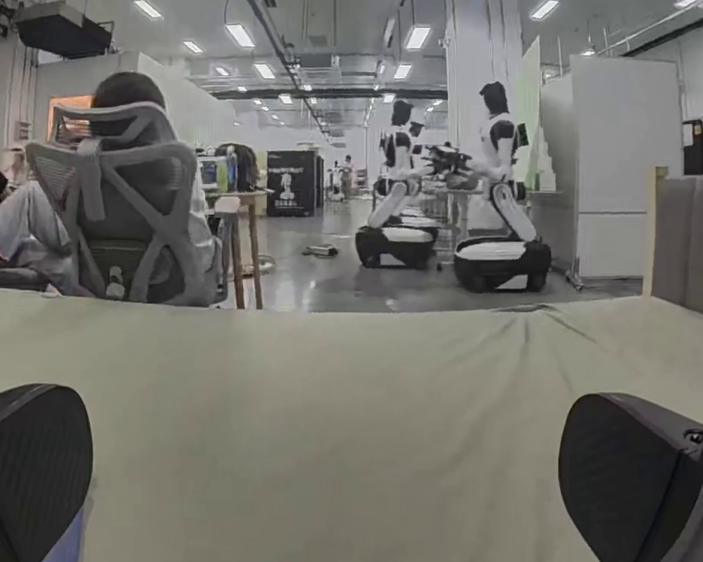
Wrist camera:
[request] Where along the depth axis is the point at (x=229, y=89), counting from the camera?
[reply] The distance from the camera to the point at (x=229, y=89) is 289.1 in.
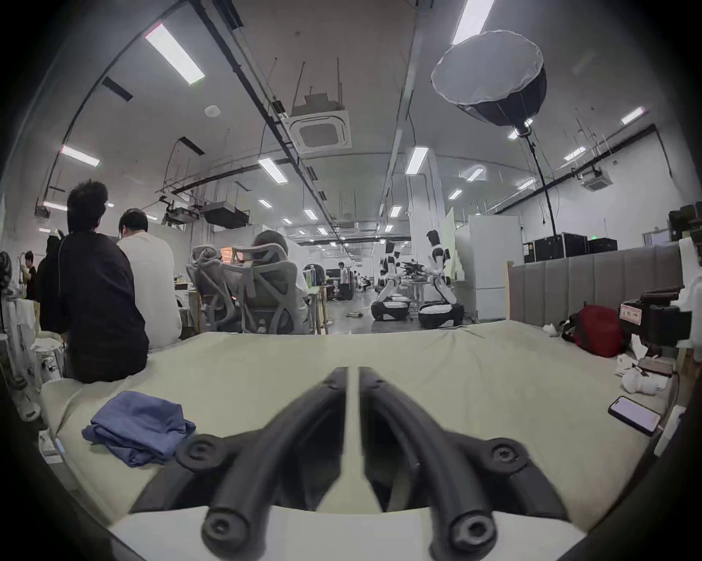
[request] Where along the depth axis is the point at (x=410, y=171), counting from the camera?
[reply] The distance from the camera to the point at (x=410, y=171) is 179.3 in.
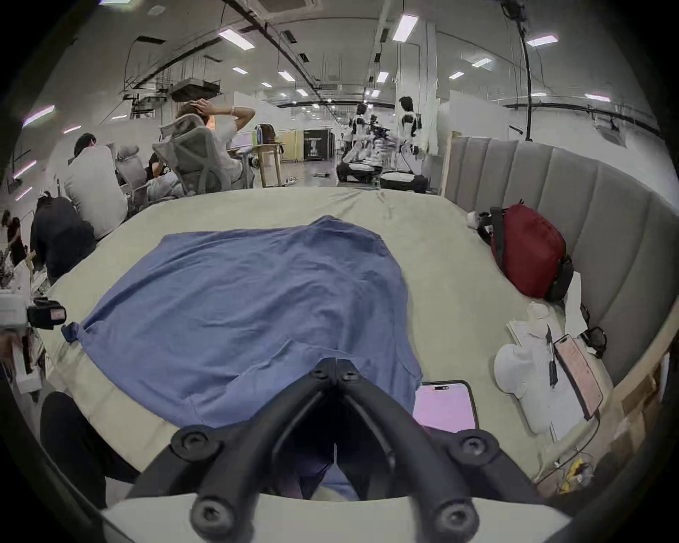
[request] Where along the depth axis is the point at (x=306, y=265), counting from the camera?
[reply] The distance from the camera to the point at (x=306, y=265) is 14.5 in.
